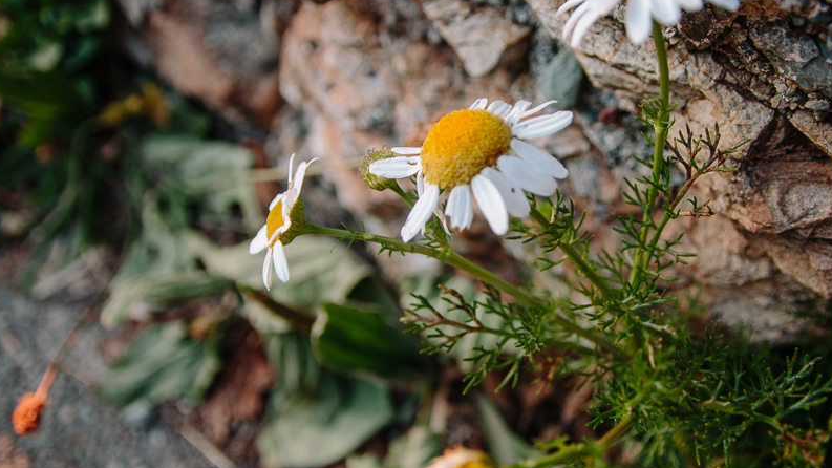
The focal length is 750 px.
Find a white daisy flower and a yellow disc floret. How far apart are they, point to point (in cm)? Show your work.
White daisy flower: at (478, 165), depth ≈ 11.9 cm
Yellow disc floret: at (463, 147), depth ≈ 11.8 cm
Offset across the image ≈ 0.4 cm
Depth offset = 11.9 - 11.8 = 0.1 cm
Total distance = sqrt(offset across the image^2 + depth offset^2) = sqrt(0.4^2 + 0.1^2) = 0.4 cm
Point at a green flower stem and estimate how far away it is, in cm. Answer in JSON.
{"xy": [465, 268], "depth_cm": 12.7}
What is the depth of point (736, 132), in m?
0.143
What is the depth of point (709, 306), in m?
0.180
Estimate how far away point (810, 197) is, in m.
0.145
